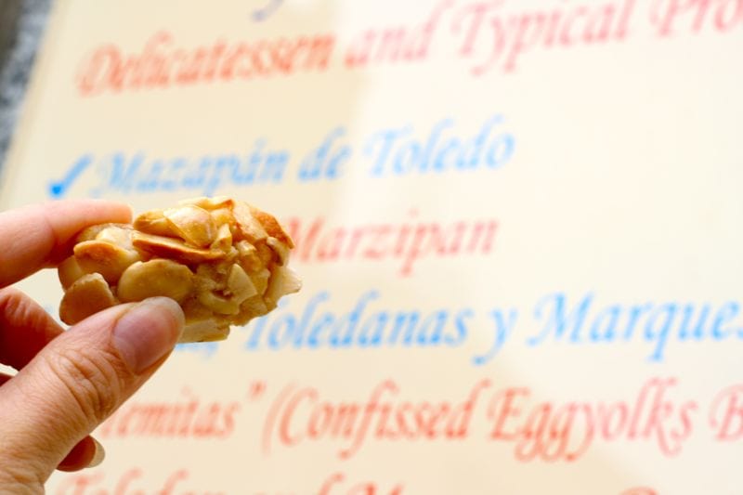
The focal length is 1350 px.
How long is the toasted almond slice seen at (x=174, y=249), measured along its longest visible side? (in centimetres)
Roughly 2.0 cm
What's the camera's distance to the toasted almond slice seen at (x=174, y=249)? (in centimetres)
Roughly 29.0 cm
